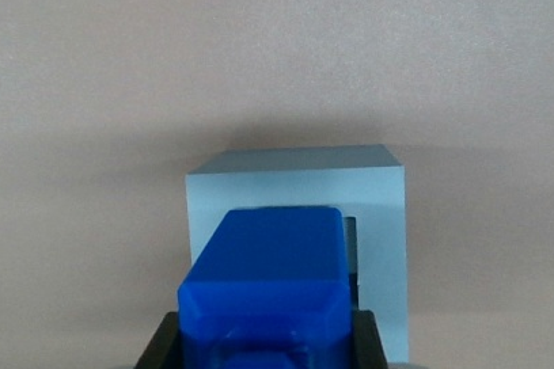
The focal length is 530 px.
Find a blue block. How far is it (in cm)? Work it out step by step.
Position in the image: (265, 296)
Opposite edges: (183, 331), (349, 321)
Span in the image = √((349 − 183)² + (331 − 321)²) = 166 px
Physical span ≈ 4.4 cm
Depth = focal length × physical span ÷ span in the image = 530 × 4.4 ÷ 166 = 14.0 cm
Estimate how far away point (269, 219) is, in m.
0.199
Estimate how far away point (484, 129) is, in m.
0.287
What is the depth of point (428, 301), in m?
0.299
